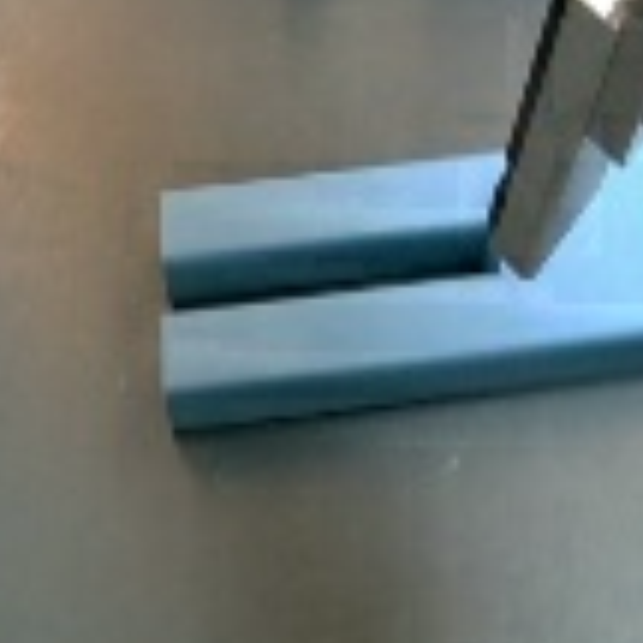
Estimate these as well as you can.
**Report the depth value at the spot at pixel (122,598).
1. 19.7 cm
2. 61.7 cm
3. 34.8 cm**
1

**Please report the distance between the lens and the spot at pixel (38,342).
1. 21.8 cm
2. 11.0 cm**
1

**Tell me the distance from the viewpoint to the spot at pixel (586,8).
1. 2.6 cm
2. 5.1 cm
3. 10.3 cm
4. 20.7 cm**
3

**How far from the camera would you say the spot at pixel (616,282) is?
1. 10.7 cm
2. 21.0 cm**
2

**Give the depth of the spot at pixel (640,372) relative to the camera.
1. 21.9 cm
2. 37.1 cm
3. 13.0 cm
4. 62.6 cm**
1

